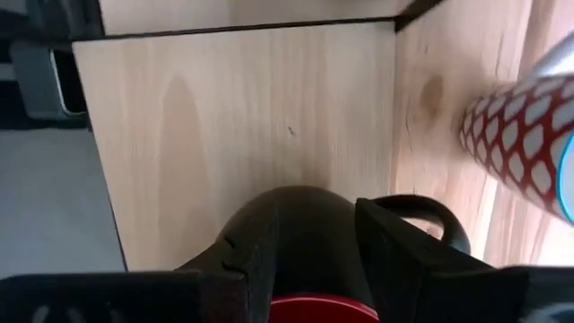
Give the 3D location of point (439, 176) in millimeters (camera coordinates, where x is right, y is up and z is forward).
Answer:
(125, -12, 248)

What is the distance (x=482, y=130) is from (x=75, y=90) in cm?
26.9

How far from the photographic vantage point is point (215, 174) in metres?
0.200

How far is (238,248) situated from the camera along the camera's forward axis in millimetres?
68

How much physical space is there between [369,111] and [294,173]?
0.064 metres

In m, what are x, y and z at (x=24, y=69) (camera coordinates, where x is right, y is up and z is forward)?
(-0.159, 0.055, 0.172)

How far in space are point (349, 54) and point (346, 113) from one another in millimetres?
36

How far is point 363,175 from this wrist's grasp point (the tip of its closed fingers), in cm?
10.1

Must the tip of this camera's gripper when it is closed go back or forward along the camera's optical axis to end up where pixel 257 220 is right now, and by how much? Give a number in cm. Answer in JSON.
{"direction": "back", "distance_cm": 2.3}

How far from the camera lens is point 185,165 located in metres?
0.198

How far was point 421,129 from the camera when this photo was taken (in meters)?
0.237

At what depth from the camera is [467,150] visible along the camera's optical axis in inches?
9.13

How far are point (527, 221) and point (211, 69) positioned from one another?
11.59 inches

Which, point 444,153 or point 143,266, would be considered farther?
point 444,153

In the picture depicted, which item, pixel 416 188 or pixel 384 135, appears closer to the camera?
pixel 384 135

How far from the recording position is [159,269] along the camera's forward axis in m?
0.219

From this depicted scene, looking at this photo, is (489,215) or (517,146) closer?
(517,146)

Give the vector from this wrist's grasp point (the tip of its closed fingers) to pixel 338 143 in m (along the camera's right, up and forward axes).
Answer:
(0.020, 0.031, 0.086)

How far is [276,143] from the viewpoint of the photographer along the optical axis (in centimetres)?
19.4

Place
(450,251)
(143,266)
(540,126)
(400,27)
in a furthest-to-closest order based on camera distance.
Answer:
(143,266) → (400,27) → (540,126) → (450,251)

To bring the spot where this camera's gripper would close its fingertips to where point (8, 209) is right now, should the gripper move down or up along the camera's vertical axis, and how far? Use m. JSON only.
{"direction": "down", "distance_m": 0.118}

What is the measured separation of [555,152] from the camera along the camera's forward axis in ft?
0.456

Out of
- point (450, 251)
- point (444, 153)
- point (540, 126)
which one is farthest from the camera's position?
point (444, 153)

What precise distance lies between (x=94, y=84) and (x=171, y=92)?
0.159ft

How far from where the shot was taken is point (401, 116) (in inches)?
9.22

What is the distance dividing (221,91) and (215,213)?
0.085 meters

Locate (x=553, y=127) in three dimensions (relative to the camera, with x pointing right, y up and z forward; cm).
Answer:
(12.9, 1.7, 14.3)
